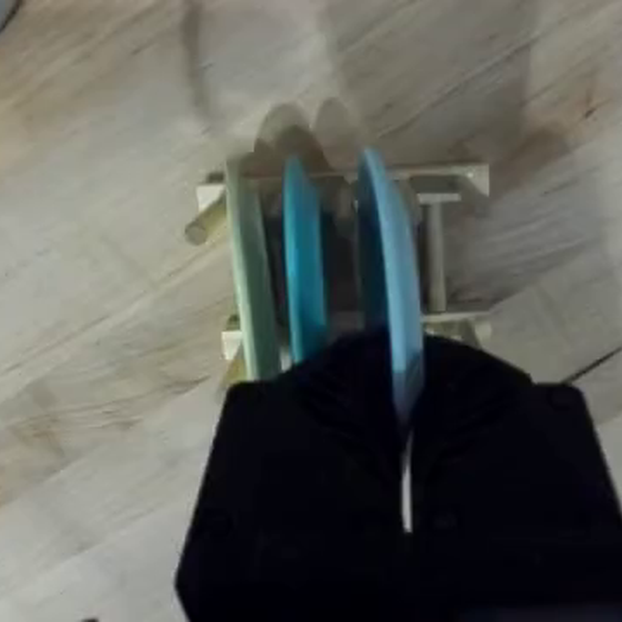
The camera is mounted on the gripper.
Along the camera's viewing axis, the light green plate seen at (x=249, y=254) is 186 mm out.
